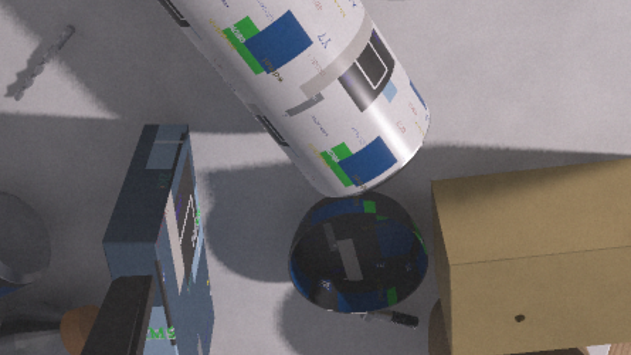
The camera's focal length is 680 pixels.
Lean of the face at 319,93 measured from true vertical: 80°
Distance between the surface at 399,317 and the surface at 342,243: 0.071 m
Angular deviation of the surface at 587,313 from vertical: 90°
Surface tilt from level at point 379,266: 1°
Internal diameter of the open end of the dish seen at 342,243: 0.077 m
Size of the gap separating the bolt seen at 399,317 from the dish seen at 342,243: 0.015 m
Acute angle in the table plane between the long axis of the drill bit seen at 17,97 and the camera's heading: 44°
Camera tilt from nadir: 37°
